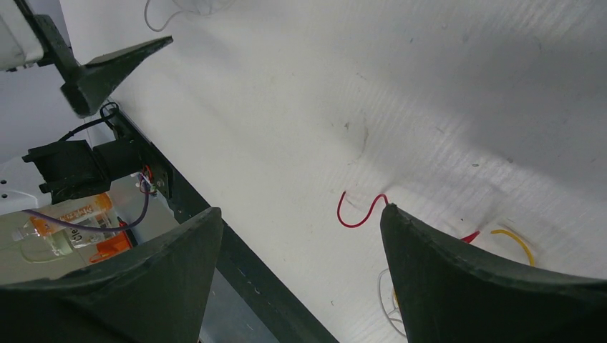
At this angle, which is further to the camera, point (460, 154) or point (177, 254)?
point (460, 154)

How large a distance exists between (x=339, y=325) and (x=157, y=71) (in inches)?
14.51

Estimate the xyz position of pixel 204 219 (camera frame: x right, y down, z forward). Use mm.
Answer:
(-39, 18, 122)

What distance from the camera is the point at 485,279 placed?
0.211 ft

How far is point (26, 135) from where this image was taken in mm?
702

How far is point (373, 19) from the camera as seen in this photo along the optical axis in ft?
0.59

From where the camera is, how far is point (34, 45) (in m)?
0.20

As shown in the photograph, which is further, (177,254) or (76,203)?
(76,203)

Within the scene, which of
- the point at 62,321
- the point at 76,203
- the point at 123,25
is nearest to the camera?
the point at 62,321

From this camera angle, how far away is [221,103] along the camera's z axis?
0.32 m

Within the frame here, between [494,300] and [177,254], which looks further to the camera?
[177,254]

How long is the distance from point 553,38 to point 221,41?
0.24m

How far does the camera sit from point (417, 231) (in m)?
0.10

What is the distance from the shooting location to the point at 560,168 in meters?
0.15

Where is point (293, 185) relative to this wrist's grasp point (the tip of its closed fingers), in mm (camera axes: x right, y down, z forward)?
(-8, -7, 138)

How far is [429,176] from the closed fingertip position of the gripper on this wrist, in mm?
92

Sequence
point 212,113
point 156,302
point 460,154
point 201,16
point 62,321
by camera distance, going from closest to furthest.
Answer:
point 62,321
point 156,302
point 460,154
point 201,16
point 212,113

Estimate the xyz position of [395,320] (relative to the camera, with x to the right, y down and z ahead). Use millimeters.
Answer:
(78, 126, 264)

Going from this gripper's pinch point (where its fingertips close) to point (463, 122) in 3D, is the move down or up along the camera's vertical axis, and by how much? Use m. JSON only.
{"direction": "up", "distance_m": 0.046}

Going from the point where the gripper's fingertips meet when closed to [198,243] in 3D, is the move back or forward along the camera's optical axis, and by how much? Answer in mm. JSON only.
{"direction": "back", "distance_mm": 36}

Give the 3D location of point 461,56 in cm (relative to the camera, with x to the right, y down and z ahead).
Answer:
(8.0, -6.0, 15.6)

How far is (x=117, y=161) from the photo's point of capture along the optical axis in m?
0.49

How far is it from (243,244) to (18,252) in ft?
2.68

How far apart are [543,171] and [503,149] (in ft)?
0.07

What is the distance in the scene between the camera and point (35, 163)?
42.3 centimetres

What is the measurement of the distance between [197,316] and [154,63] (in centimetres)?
35.9

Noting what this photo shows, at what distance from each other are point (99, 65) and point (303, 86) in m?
0.15
